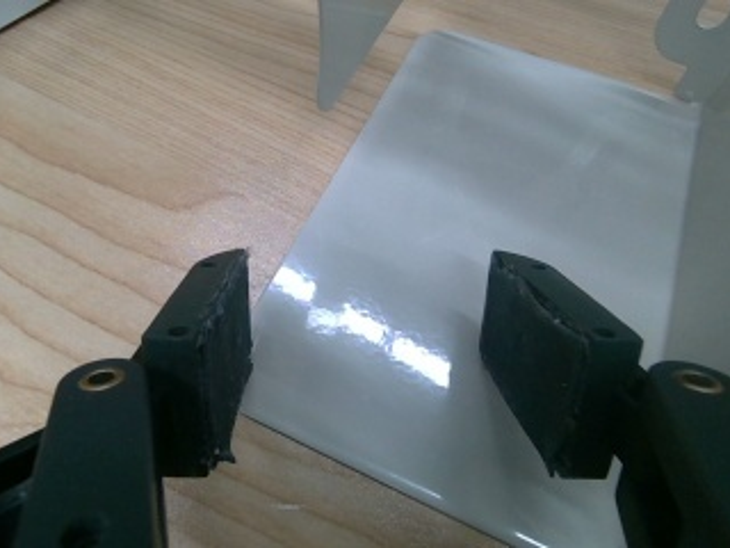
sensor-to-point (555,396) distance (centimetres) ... 7.3
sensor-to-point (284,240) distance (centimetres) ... 12.3
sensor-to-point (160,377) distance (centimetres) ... 6.5
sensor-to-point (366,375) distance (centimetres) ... 10.7
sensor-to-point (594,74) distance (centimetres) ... 16.1
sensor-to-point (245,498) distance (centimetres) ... 9.3
